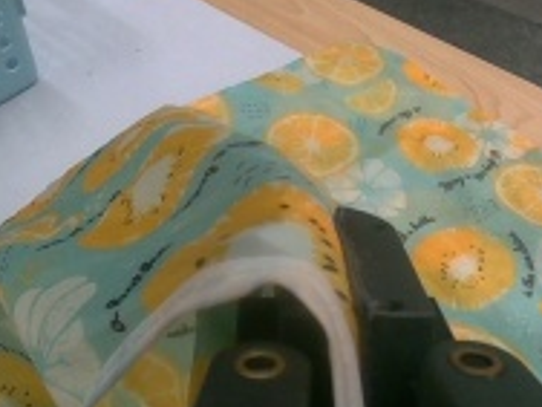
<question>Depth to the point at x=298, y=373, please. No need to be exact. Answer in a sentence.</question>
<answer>The camera is separated from the point at x=298, y=373 by 7 cm.</answer>
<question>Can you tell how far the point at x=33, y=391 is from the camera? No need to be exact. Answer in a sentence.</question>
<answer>By my estimate, the point at x=33, y=391 is 23 cm from the camera.</answer>
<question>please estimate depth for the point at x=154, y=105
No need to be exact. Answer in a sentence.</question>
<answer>By my estimate, the point at x=154, y=105 is 38 cm from the camera.</answer>
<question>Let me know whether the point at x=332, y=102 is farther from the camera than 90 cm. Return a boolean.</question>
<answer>False</answer>
